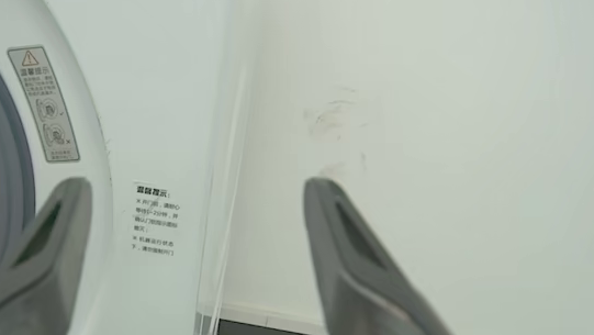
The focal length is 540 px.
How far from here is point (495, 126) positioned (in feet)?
3.188

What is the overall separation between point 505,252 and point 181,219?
0.815 meters

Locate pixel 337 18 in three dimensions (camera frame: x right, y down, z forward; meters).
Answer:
(0.063, -0.245, 0.918)

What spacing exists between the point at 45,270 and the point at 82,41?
271 millimetres

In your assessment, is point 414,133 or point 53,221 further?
point 414,133

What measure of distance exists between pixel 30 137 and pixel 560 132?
2.855 ft

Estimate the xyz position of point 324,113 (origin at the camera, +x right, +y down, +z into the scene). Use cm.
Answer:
(4.4, -9.3, 96.1)

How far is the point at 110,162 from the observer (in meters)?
0.340

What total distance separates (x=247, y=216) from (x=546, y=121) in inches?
20.45

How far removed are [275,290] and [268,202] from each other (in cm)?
17.8

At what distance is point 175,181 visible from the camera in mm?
345

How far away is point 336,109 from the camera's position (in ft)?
3.151

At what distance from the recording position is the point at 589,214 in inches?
40.07

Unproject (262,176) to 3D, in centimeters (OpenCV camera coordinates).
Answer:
(-6.3, 1.5, 99.1)

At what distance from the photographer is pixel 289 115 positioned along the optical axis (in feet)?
3.154

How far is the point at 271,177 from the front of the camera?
0.992 meters

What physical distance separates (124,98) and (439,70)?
71.1cm

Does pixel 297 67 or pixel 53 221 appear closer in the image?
pixel 53 221

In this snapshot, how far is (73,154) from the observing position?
1.172 feet

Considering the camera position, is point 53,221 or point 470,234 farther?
point 470,234

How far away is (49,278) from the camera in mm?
81
